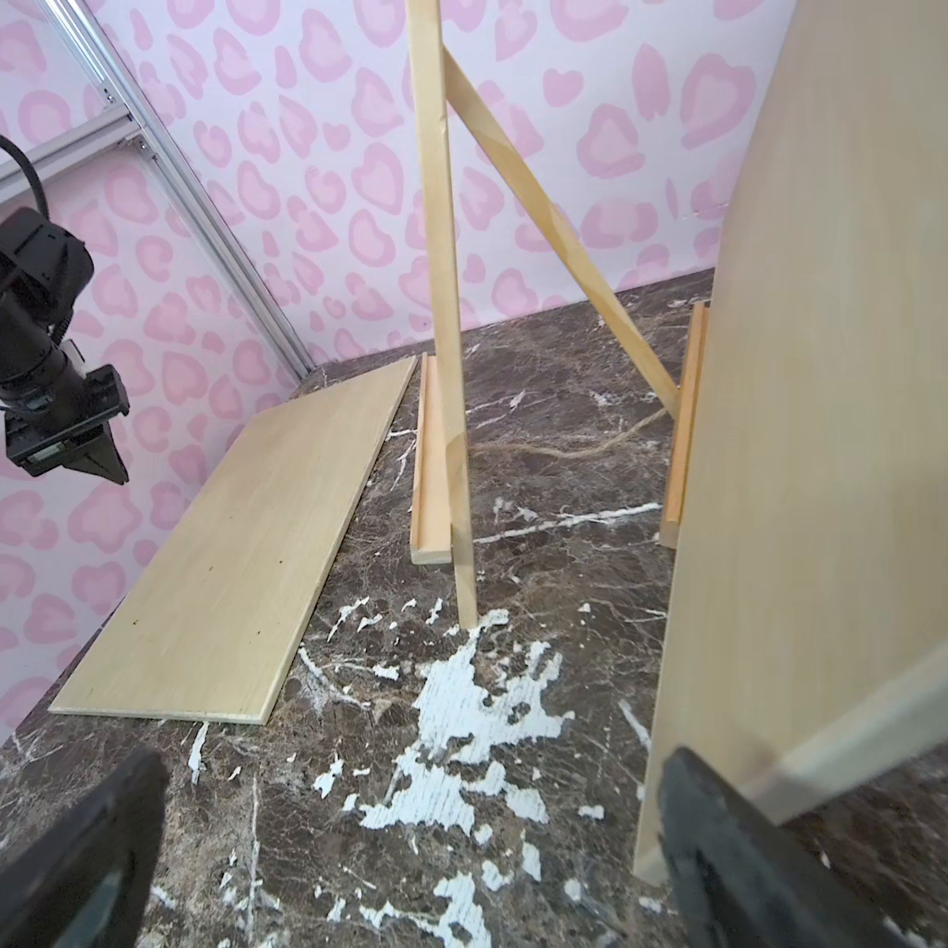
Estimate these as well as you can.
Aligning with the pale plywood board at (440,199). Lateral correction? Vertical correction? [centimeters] Right by 1.2 cm / up by 8.5 cm
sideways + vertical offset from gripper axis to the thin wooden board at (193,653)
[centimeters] Left by 19.2 cm / down by 25.3 cm
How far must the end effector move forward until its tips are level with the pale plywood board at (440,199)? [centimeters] 18.5 cm
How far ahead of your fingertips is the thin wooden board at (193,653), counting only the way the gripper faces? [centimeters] 29.2 cm
